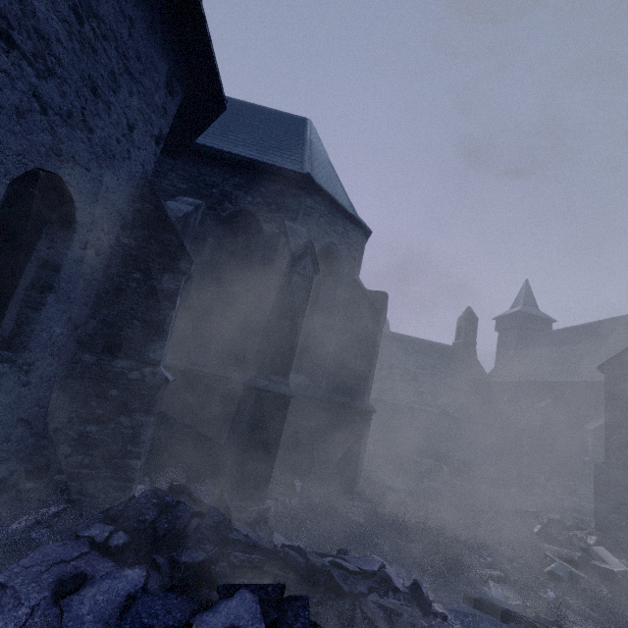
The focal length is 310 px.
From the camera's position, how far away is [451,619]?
4.07 m

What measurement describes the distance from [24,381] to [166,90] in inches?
186

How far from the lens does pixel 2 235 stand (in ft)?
10.6

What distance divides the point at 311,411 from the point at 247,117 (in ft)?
31.9

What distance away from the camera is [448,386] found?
77.9 ft

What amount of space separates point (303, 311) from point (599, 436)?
76.4 feet

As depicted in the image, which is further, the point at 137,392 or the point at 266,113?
the point at 266,113

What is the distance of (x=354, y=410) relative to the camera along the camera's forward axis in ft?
26.2

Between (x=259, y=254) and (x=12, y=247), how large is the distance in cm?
479

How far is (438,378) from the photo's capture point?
24281mm

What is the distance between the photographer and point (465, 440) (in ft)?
68.7

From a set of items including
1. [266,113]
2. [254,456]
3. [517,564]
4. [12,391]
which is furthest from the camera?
[266,113]

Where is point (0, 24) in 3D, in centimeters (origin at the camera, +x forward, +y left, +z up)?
(261, 261, 241)

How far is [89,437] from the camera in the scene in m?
4.33

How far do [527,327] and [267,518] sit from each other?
3737cm

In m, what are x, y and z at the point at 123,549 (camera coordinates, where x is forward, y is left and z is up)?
(3.32, 2.02, -2.49)

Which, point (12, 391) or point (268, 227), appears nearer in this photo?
point (12, 391)

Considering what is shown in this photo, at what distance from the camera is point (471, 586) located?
478 centimetres

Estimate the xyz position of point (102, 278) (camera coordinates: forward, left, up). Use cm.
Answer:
(461, 310, 53)

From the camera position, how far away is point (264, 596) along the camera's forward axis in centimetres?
280

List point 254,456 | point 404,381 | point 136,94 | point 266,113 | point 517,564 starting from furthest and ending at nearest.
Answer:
point 404,381 > point 266,113 > point 517,564 > point 254,456 > point 136,94

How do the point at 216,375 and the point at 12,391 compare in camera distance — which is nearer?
the point at 12,391

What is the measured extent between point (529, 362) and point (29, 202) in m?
35.3
